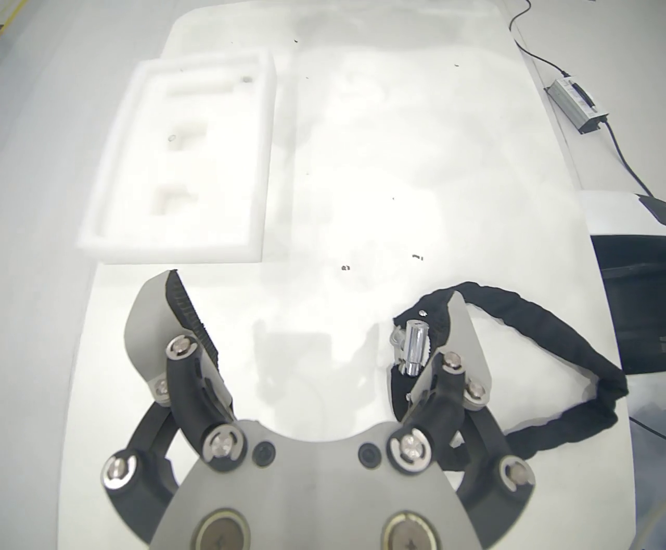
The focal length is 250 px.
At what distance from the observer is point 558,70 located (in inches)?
44.28

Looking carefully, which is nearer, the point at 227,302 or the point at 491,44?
the point at 227,302

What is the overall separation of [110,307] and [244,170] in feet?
0.730

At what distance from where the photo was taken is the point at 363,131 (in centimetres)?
32.8

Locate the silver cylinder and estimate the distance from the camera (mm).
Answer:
(415, 346), 217 mm

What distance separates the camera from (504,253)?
0.271 metres

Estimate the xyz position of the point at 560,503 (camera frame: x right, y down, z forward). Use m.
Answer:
(0.225, 0.208, 0.199)

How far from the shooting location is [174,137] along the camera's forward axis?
0.306 m

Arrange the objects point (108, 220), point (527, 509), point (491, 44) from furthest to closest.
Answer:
point (491, 44), point (108, 220), point (527, 509)

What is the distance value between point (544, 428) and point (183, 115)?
529 mm

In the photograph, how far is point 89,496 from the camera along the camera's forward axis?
22.5 centimetres

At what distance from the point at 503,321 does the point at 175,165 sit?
40.8 cm

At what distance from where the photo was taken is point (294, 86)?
359mm

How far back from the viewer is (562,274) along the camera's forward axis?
261 millimetres

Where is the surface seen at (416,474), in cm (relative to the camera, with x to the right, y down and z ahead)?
(2.2, 4.4, 5.4)

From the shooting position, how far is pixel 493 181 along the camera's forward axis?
11.67 inches

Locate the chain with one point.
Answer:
[573, 359]

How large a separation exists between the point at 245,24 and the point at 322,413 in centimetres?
61.8
